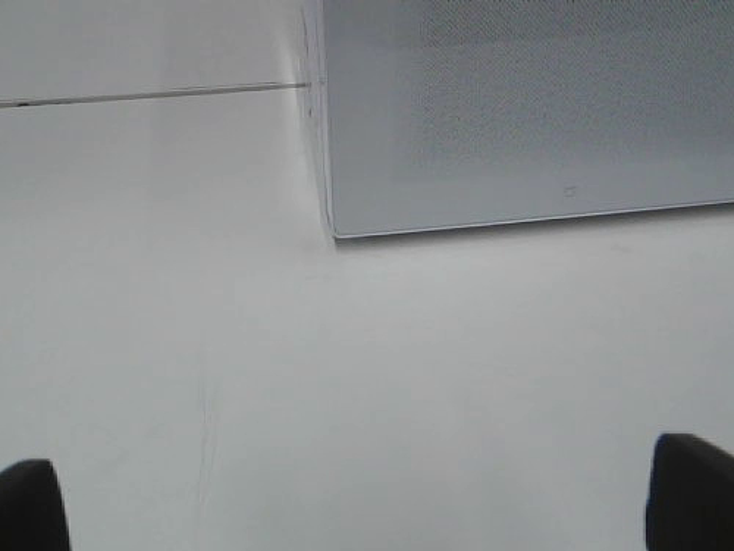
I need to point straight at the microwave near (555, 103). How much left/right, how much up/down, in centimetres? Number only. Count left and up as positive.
[-13.0, +3.7]
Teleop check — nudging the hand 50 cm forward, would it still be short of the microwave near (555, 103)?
No.
